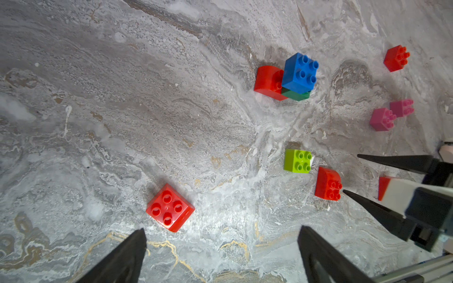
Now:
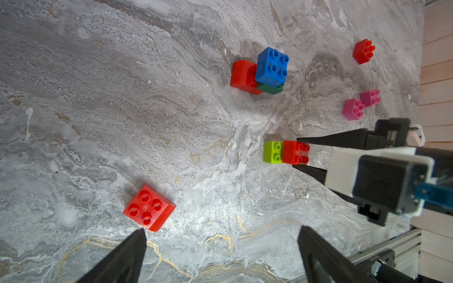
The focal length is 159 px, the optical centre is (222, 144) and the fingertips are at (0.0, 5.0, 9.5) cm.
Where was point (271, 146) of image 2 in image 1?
[293, 154]
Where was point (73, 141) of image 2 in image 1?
[104, 139]
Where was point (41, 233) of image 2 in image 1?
[71, 224]
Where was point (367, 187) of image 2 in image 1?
[418, 210]
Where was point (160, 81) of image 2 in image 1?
[186, 84]
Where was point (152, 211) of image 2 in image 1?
[173, 211]
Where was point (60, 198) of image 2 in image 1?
[89, 192]
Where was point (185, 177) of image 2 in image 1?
[205, 180]
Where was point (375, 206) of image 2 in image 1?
[427, 229]
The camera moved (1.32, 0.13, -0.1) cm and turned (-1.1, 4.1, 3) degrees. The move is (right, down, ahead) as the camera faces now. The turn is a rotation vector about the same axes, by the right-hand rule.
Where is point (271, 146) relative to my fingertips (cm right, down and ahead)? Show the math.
Same point in image 1: (293, 154)
Lens distortion: small
Without the rotation = (293, 154) rotated by (1.1, -4.1, -3) degrees = (280, 147)
Parallax in x = 280 − 271 = 9 px, too small to triangulate
Depth ≈ 23.4 cm
Right of the camera = (x − centre x) × depth / focal length = (271 − 222) × 23.4 / 159 = 7.2 cm
Down from the camera = (y − centre y) × depth / focal length = (146 − 144) × 23.4 / 159 = 0.3 cm
From the fingertips = (right, down, depth) − fingertips = (7.2, 0.3, 23.4) − (0.0, 5.0, 9.5) = (7.2, -4.7, 13.9) cm
Between the fingers? no
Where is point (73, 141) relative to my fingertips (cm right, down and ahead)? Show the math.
Same point in image 1: (104, 139)
Lens distortion: small
Without the rotation = (104, 139) rotated by (1.1, -4.1, -3) degrees = (85, 142)
Parallax in x = 85 − 73 = 12 px
Pixels from centre = 85 − 222 = -137 px
Depth = (focal length × move right − pixels from centre × move ahead) / parallax = (159 × 1.32 − (-137) × (-0.1)) / 12 = (209.88 − 13.7) / 12 = 196.18 / 12 = 16.3 cm
Right of the camera = (x − centre x) × depth / focal length = (73 − 222) × 16.3 / 159 = -15.3 cm
Down from the camera = (y − centre y) × depth / focal length = (141 − 144) × 16.3 / 159 = -0.3 cm
From the fingertips = (right, down, depth) − fingertips = (-15.3, -0.3, 16.3) − (0.0, 5.0, 9.5) = (-15.3, -5.3, 6.8) cm
Between the fingers? no
